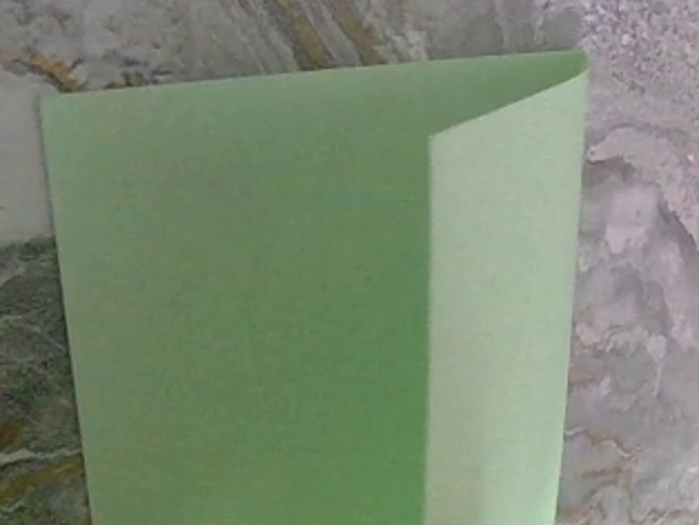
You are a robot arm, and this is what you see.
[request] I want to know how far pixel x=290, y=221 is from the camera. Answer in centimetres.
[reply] Pixel x=290, y=221 sits about 9.7 centimetres away.
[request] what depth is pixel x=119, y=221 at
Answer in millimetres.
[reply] It's about 90 millimetres away.
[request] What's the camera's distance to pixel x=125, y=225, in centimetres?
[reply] It's 9.0 centimetres away.
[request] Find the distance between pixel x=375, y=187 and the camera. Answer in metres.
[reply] It's roughly 0.098 metres from the lens.
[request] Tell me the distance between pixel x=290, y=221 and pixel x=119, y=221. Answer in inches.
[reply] Close to 0.7 inches.
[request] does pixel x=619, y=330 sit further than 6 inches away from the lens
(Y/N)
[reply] Y.
